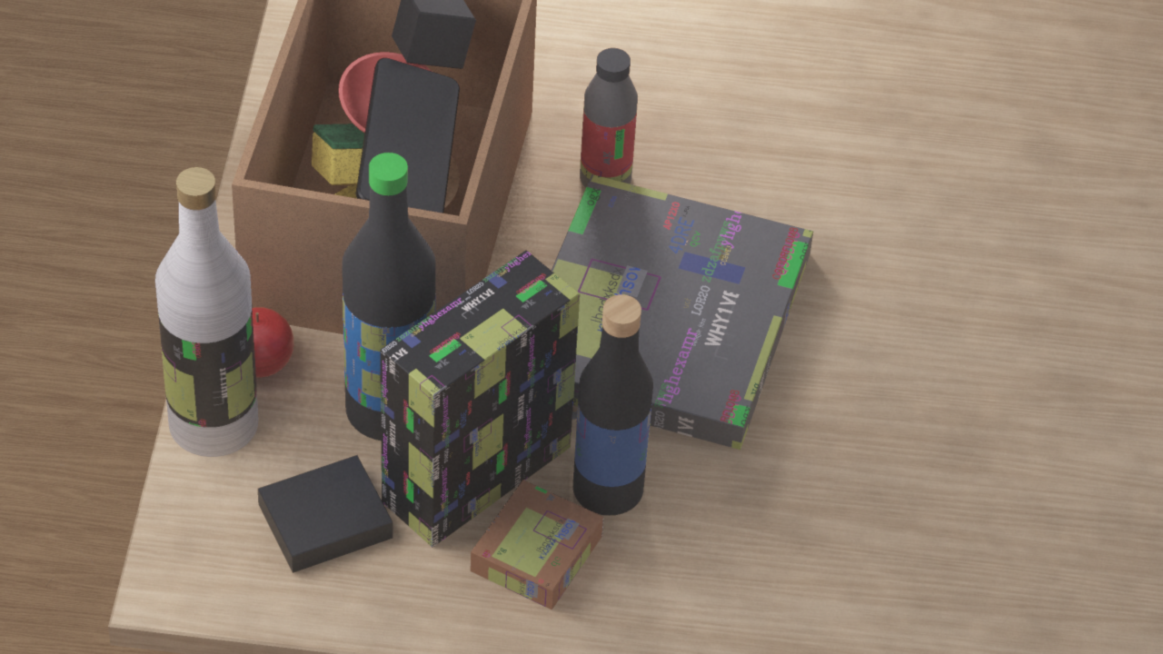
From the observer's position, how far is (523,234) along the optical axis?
2.887 m

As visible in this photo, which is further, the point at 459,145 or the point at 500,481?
the point at 459,145

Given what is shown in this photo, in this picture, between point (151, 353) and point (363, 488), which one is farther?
point (151, 353)

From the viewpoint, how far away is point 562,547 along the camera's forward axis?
2631 millimetres

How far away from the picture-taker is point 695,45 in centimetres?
305.1

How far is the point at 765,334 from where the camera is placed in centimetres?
278.2

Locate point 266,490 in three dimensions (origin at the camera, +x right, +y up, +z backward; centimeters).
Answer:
(-26.0, -13.5, -266.2)

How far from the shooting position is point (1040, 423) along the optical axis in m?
2.771

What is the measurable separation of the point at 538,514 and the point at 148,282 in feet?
3.968

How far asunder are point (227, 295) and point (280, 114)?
0.276 meters

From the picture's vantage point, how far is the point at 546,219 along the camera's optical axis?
114.19 inches

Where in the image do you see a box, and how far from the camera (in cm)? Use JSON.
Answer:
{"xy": [325, 513], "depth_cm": 264.8}

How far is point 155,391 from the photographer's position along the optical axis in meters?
3.643

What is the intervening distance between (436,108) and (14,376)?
1.030m

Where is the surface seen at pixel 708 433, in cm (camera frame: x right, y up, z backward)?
(10.8, -9.1, -273.5)

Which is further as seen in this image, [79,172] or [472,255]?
[79,172]

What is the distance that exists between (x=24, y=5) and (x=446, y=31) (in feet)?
4.471

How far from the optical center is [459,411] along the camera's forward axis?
100.46 inches
